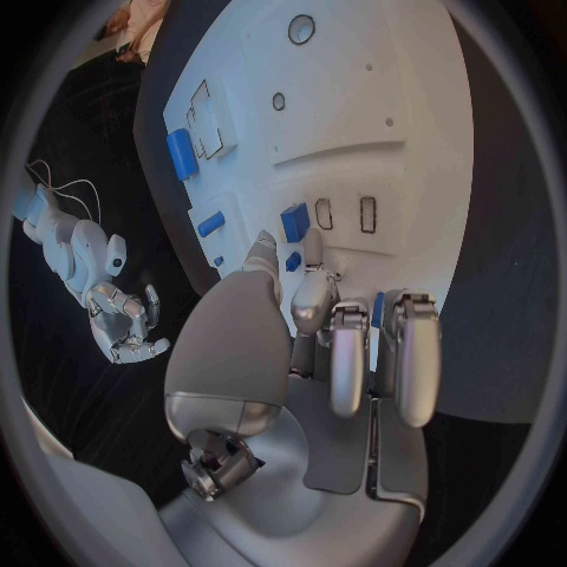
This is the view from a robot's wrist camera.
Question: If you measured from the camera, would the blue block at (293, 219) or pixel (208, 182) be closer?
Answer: the blue block at (293, 219)

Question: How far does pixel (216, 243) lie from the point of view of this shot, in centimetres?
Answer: ~25.9 cm

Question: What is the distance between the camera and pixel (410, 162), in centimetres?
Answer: ~7.9 cm

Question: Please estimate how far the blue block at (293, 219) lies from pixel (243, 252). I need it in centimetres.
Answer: ~12.2 cm

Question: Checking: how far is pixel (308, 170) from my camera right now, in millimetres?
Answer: ~128 mm

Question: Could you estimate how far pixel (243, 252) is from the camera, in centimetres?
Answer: ~22.7 cm

